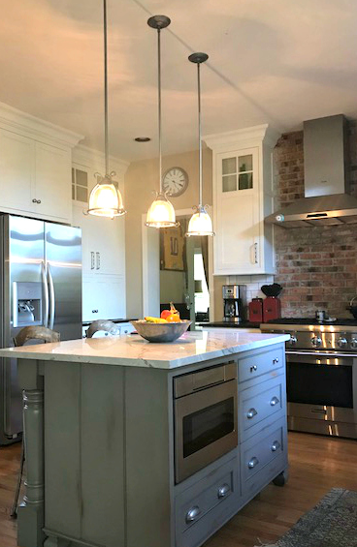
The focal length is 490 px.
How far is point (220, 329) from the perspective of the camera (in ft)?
15.5

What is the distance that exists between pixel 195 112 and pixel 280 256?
1.65m

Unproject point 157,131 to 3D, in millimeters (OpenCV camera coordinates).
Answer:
(-201, -1374, 4787)

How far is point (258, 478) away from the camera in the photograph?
2.68 meters

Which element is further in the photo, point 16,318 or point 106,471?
point 16,318

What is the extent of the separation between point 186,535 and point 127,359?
767 millimetres

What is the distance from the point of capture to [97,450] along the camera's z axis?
2107 millimetres

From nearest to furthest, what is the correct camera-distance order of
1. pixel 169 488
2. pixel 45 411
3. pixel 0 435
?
1. pixel 169 488
2. pixel 45 411
3. pixel 0 435

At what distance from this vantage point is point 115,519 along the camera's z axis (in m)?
2.03

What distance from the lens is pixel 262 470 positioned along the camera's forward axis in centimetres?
273

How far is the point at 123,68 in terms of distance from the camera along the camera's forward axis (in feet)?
11.4

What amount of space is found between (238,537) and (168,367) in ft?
3.62

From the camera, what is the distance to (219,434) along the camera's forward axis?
7.58 feet

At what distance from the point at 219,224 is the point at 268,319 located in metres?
1.07

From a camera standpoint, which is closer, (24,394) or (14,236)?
(24,394)

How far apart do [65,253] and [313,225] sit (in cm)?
235

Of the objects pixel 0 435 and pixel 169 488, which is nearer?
pixel 169 488

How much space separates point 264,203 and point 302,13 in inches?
83.4

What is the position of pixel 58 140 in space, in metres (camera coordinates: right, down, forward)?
(-1.13, -1.25, 4.66)

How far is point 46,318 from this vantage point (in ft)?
13.8

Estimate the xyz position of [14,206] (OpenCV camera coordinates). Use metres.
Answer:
(-1.37, -0.56, 4.12)

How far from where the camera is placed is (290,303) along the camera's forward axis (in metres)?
4.89

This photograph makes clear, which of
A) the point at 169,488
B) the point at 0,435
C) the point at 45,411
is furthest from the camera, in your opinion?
the point at 0,435
